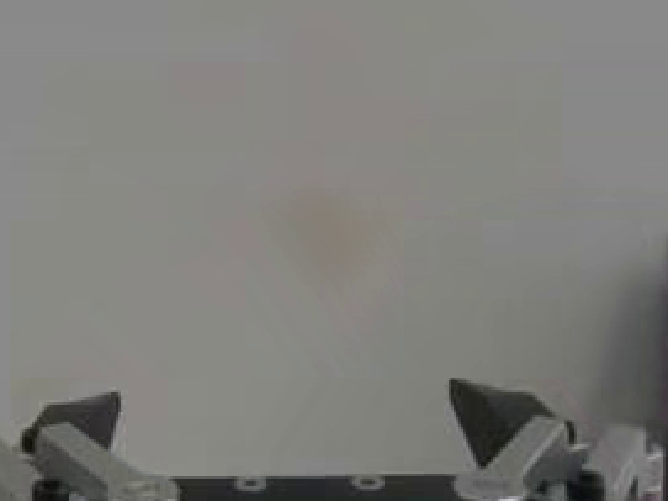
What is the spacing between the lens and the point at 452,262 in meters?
0.684

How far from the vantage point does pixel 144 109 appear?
0.615 m

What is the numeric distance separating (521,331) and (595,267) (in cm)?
8.6

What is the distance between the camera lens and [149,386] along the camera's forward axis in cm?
62.2

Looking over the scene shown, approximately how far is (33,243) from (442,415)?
35.6cm

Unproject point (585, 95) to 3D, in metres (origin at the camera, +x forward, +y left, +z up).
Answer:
(0.709, -0.212, 0.133)

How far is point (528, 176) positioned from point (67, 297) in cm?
38.9

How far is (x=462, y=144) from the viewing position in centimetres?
68.2

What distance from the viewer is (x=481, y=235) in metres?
0.690

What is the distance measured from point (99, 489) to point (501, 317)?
1.883 feet

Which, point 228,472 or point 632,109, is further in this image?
point 632,109

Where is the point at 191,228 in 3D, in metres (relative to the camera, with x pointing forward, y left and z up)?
(0.627, 0.113, 0.018)

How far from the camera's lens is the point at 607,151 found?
0.717 meters

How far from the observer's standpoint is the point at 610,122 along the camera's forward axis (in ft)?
2.350

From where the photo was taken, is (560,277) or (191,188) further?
(560,277)

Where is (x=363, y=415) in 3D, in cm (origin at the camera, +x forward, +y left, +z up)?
(66.8, -2.2, -13.2)

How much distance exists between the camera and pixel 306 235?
651 millimetres

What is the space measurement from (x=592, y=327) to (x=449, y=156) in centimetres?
19.3

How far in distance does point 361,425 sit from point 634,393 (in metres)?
0.245

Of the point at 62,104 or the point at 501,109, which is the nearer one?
the point at 62,104

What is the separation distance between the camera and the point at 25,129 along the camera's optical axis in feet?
1.943
